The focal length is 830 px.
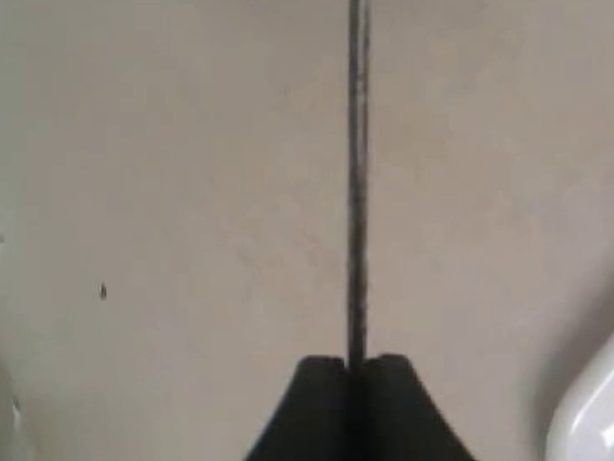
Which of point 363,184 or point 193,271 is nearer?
point 363,184

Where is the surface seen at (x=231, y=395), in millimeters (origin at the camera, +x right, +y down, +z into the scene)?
(-30, 66, 337)

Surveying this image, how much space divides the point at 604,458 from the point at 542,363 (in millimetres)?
32

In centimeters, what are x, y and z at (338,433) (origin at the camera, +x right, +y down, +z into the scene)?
(0.4, 2.2, 9.3)

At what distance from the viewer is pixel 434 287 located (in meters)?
0.279

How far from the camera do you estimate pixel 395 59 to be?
1.020 ft

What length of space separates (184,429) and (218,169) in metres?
0.111

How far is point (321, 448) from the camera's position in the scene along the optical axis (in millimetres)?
90

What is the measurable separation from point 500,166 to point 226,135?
143 mm

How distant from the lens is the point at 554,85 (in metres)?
0.261

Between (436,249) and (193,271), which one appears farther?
(193,271)

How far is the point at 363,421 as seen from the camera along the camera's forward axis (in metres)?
0.097

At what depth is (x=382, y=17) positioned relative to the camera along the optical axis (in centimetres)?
32.0

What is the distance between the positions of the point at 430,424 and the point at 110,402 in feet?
1.052

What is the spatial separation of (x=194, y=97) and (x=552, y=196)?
196 millimetres

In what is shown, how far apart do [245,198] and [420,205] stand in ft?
0.304

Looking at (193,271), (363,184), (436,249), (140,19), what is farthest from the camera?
(140,19)

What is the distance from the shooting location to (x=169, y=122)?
403 millimetres

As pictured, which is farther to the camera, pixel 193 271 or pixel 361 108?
pixel 193 271

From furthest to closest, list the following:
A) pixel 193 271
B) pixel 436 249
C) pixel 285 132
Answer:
pixel 193 271
pixel 285 132
pixel 436 249

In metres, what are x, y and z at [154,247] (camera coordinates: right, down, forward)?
(-0.071, 0.008, 0.392)

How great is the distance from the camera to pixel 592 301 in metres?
0.240

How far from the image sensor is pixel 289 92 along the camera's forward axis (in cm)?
34.8
